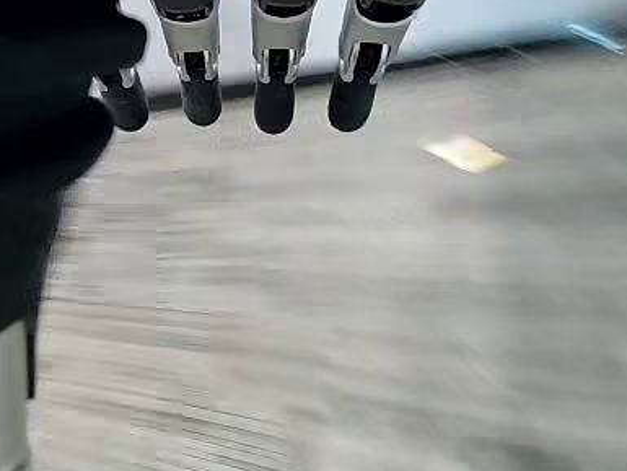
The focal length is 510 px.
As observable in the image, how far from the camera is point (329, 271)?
79.3 cm

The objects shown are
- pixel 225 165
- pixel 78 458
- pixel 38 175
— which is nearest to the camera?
pixel 38 175

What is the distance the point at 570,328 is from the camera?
0.679 m

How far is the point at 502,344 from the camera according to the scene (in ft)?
2.272

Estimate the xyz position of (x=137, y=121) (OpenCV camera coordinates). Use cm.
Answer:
(-6.7, -4.3, 18.5)

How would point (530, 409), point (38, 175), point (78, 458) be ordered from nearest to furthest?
point (38, 175), point (530, 409), point (78, 458)

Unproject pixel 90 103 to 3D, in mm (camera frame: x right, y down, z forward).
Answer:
(-29, -17, 63)

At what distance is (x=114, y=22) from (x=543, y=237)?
0.736 metres

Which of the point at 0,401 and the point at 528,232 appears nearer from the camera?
the point at 0,401

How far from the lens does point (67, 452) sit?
80.3 cm

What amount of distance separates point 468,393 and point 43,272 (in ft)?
2.224

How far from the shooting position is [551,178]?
2.452ft

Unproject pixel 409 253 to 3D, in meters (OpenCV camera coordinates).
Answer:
(0.134, 0.024, 0.770)

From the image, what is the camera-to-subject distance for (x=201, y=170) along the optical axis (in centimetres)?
93.9

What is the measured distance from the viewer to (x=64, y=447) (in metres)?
0.810

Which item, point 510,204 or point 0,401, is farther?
point 510,204

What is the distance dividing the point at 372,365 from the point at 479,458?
0.516ft

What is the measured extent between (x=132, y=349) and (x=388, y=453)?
0.428 metres

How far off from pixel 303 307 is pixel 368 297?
3.84 inches

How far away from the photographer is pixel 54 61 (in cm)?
5.3

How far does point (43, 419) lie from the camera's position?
83.8 cm

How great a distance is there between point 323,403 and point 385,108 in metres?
0.473
